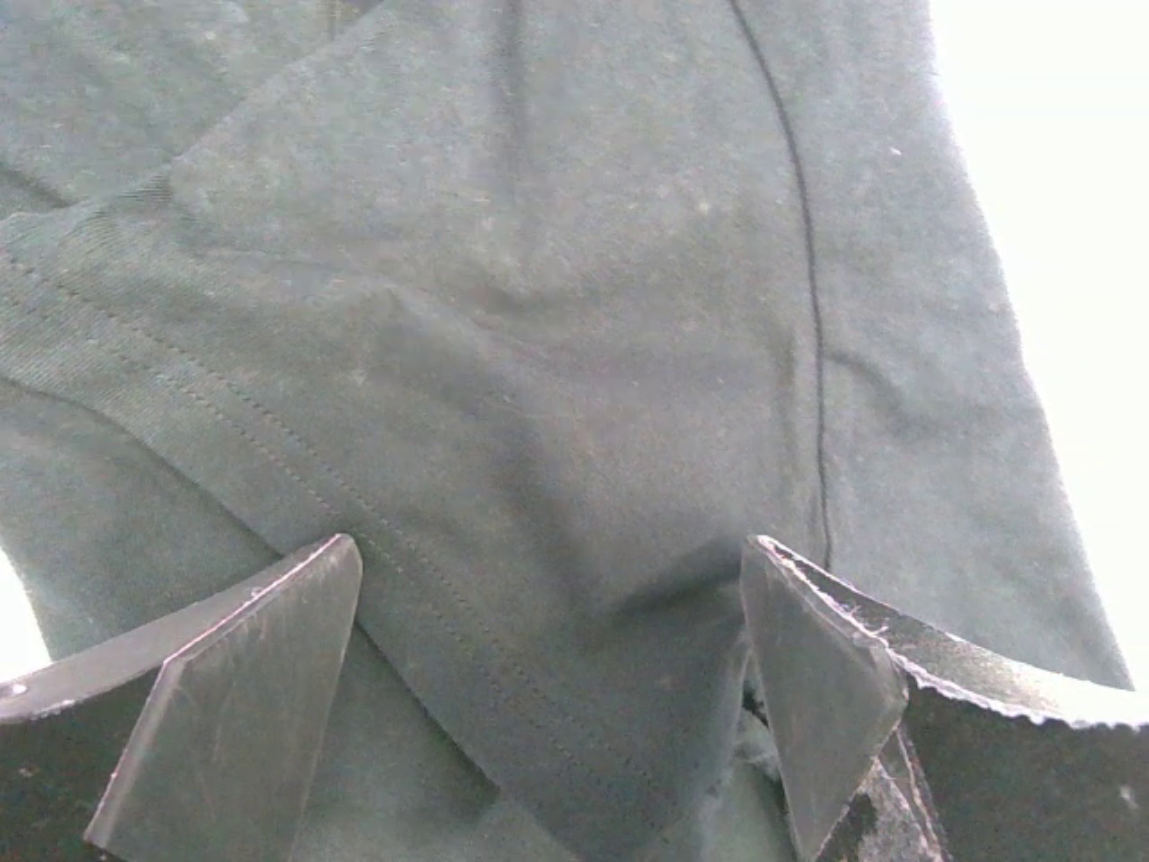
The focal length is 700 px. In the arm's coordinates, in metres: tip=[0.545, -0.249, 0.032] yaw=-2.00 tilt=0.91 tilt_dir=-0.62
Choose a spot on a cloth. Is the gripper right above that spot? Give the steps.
Cloth: at (544, 297)
Going straight down, the gripper lands at: (544, 550)
Gap right in the picture ≈ 0.000 m
Gap up in the picture ≈ 0.056 m
Picture right, in the arm's axes = (cos(yaw), sin(yaw)) = (cos(-2.00), sin(-2.00)) = (-0.416, -0.909)
Picture up, in the arm's axes = (-sin(yaw), cos(yaw)) = (0.909, -0.416)
Move = gap right · picture right + gap up · picture up = 0.000 · (-0.416, -0.909) + 0.056 · (0.909, -0.416) = (0.051, -0.023) m
Target = tip + move = (0.545, -0.249) + (0.051, -0.023) = (0.596, -0.272) m
Length of the move = √(0.051² + (-0.023)²) = 0.056 m
Lined up (within 0.02 m)? 0.056 ≥ 0.02, so no
